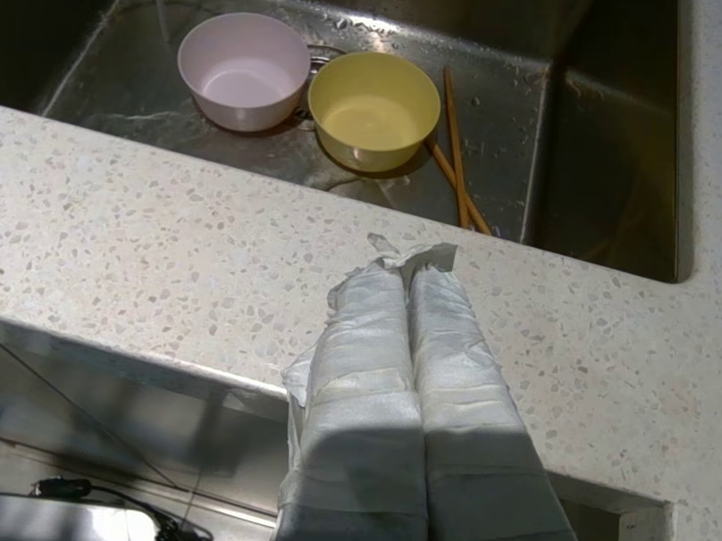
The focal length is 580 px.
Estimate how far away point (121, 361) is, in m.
0.234
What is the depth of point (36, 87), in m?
0.538
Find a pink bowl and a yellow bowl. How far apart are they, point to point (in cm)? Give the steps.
Pink bowl: pixel (241, 57), depth ≈ 57.6 cm
Yellow bowl: pixel (373, 95), depth ≈ 56.7 cm
Difference in the image plane ≈ 13.8 cm
Depth difference = 57.6 - 56.7 = 0.9 cm
Distance = √(difference in the image plane² + depth difference²) = √(13.8² + 0.9²) = 13.8 cm
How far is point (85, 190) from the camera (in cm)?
25.5
